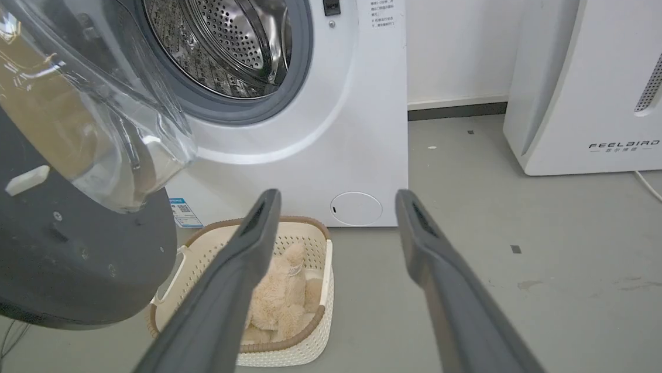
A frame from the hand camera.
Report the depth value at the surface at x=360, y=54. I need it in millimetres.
415 millimetres
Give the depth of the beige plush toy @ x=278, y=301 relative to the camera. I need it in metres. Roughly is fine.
0.49 metres
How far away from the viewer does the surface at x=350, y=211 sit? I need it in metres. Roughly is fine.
0.65 metres
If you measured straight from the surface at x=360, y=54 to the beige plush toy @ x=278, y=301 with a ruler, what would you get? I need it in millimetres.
416 millimetres
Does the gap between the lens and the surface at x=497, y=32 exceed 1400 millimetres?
no
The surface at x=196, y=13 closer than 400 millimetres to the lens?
no
